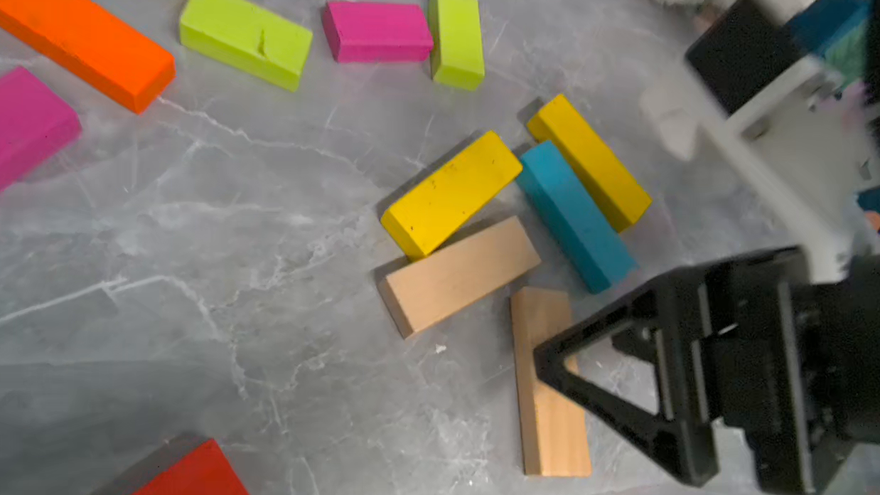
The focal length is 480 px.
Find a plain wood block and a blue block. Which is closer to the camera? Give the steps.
Plain wood block: pixel (439, 284), depth ≈ 23.8 cm
Blue block: pixel (591, 243), depth ≈ 28.2 cm
Depths: 23.8 < 28.2
Closer to the camera: plain wood block
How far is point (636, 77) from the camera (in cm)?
37.7
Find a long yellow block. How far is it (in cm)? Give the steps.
Pixel: (429, 213)
Endpoints: (433, 173), (471, 217)
Size in pixels = √((471 - 433)² + (217 - 173)²) = 58 px
Real size ≈ 3.0 cm
Distance = focal length × real size / size in pixels = 480 × 3.0 / 58 = 24.8 cm
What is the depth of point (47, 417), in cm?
17.4
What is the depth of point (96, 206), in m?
0.20
